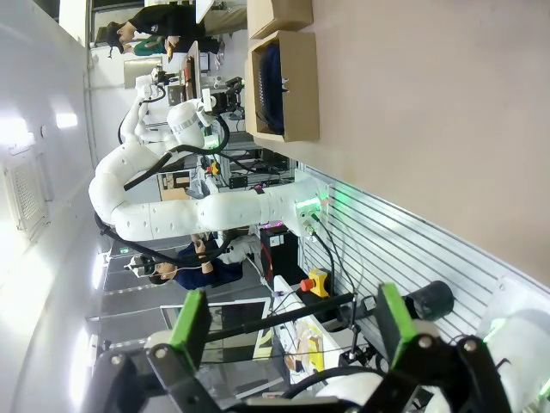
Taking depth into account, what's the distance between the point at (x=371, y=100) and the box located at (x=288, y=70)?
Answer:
0.20 m or so.
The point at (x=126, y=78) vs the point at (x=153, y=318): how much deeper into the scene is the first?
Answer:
1.04 m.
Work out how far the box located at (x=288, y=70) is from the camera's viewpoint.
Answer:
Roughly 0.59 m.
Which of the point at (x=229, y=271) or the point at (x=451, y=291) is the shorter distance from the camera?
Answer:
The point at (x=451, y=291) sits closer.
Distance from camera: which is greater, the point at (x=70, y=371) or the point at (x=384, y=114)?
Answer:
I'd go with the point at (x=70, y=371).
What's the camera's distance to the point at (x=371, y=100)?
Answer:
Depth: 0.48 m.
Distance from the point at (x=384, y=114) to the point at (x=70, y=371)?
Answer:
~3.20 m
